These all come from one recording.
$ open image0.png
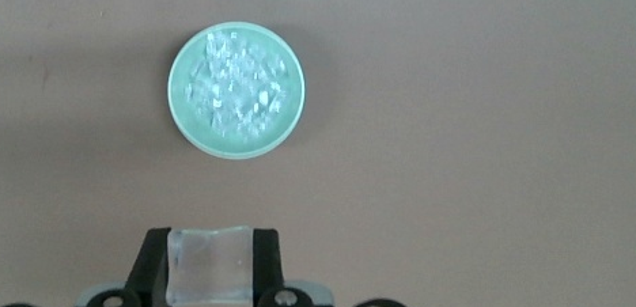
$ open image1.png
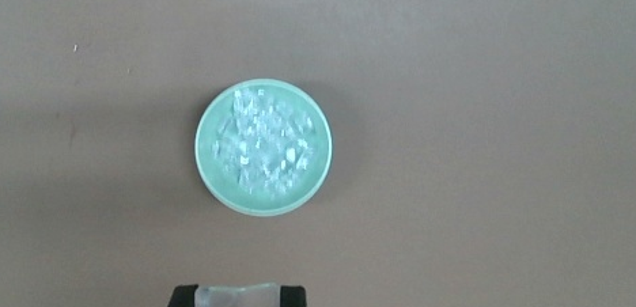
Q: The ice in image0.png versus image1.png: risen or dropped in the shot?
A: risen
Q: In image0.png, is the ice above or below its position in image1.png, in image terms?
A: above
